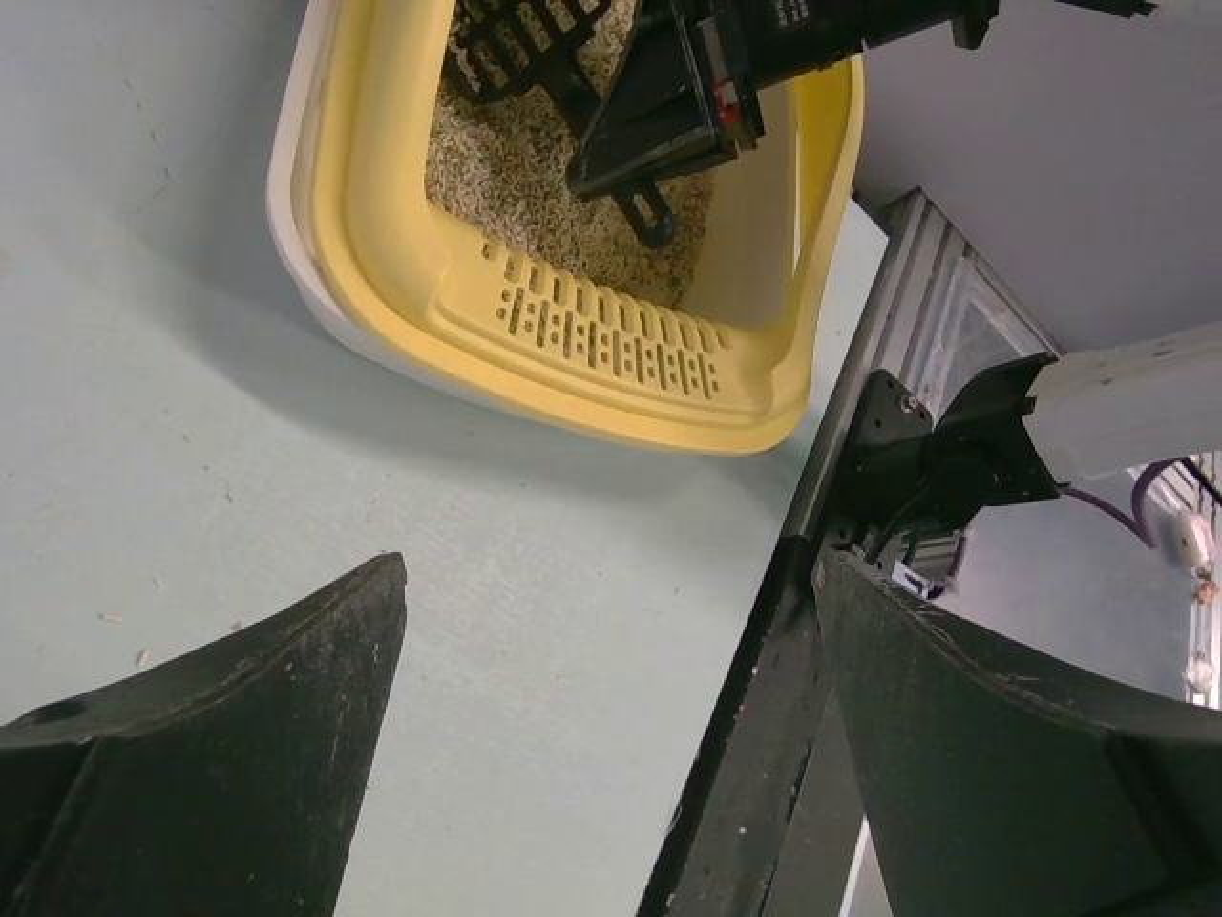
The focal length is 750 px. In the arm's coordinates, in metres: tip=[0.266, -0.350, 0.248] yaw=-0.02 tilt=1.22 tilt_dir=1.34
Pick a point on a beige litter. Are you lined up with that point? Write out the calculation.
Beige litter: at (499, 157)
Going straight down, the gripper lands at: (355, 626)
Offset right in the picture ~ 0.047 m
Offset up in the picture ~ 0.254 m
Picture right, in the arm's axes = (cos(yaw), sin(yaw)) = (cos(-0.02), sin(-0.02)) = (1.000, -0.020)
Picture up, in the arm's axes = (-sin(yaw), cos(yaw)) = (0.020, 1.000)
Move = offset right * picture right + offset up * picture up = 0.047 * (1.000, -0.020) + 0.254 * (0.020, 1.000) = (0.052, 0.253) m
Goal = tip + move = (0.266, -0.350) + (0.052, 0.253) = (0.318, -0.097) m
Length of the move = sqrt(0.052**2 + 0.253**2) = 0.258 m
Lined up (within 0.02 m)? 0.258 >= 0.02, so no
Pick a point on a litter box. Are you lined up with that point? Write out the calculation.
Litter box: at (468, 316)
Going straight down, the gripper lands at: (355, 626)
Offset right in the picture ~ 0.014 m
Offset up in the picture ~ 0.118 m
Picture right, in the arm's axes = (cos(yaw), sin(yaw)) = (cos(-0.02), sin(-0.02)) = (1.000, -0.020)
Picture up, in the arm's axes = (-sin(yaw), cos(yaw)) = (0.020, 1.000)
Move = offset right * picture right + offset up * picture up = 0.014 * (1.000, -0.020) + 0.118 * (0.020, 1.000) = (0.016, 0.118) m
Goal = tip + move = (0.266, -0.350) + (0.016, 0.118) = (0.282, -0.232) m
Length of the move = sqrt(0.016**2 + 0.118**2) = 0.119 m
Lined up (within 0.02 m)? 0.119 >= 0.02, so no
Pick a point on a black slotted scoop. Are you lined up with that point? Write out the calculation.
Black slotted scoop: at (510, 46)
Going straight down, the gripper lands at: (355, 626)
Offset right in the picture ~ 0.047 m
Offset up in the picture ~ 0.322 m
Picture right, in the arm's axes = (cos(yaw), sin(yaw)) = (cos(-0.02), sin(-0.02)) = (1.000, -0.020)
Picture up, in the arm's axes = (-sin(yaw), cos(yaw)) = (0.020, 1.000)
Move = offset right * picture right + offset up * picture up = 0.047 * (1.000, -0.020) + 0.322 * (0.020, 1.000) = (0.053, 0.321) m
Goal = tip + move = (0.266, -0.350) + (0.053, 0.321) = (0.319, -0.029) m
Length of the move = sqrt(0.053**2 + 0.321**2) = 0.325 m
Lined up (within 0.02 m)? 0.325 >= 0.02, so no
